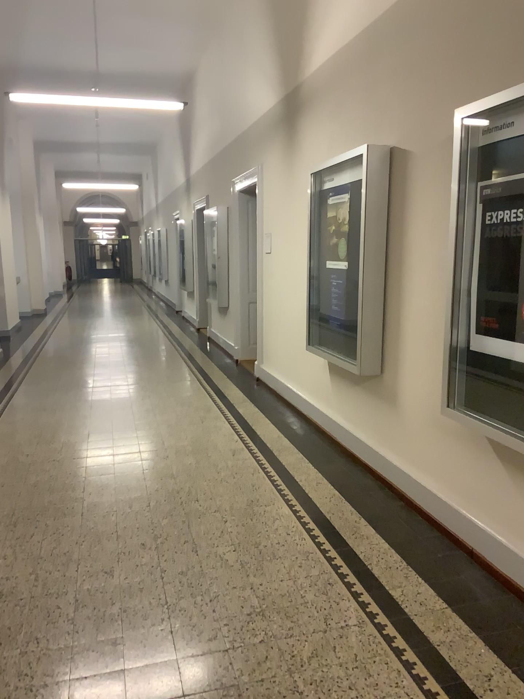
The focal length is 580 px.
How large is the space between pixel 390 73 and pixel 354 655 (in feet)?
10.6

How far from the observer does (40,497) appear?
367 cm

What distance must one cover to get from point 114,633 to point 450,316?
220 cm

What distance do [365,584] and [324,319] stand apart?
2.29 m

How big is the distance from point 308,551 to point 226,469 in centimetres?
123

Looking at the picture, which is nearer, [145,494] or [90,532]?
[90,532]

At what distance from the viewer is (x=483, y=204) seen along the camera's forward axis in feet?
8.90

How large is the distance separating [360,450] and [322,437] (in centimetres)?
65

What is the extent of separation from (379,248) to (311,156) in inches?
58.5

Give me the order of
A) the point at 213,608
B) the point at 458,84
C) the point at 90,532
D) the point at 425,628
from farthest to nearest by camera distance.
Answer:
the point at 90,532
the point at 458,84
the point at 213,608
the point at 425,628

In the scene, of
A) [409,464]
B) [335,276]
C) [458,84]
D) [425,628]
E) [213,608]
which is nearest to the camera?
[425,628]

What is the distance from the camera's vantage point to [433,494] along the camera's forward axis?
3.30 m

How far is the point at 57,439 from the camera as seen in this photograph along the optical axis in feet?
15.6

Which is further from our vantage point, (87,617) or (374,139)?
(374,139)

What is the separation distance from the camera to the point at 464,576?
9.10 feet

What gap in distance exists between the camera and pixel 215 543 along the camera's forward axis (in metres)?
3.10

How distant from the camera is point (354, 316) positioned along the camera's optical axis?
408 centimetres

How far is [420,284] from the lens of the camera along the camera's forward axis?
3.42 metres

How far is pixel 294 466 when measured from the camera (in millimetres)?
4117

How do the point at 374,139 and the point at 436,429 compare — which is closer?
the point at 436,429

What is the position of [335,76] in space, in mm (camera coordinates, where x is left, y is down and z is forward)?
(-579, -2050, 4480)

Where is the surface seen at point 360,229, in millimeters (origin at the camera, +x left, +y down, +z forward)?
(-677, -766, 3947)

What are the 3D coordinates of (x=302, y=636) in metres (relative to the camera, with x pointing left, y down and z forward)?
(-0.17, 1.20, 2.37)
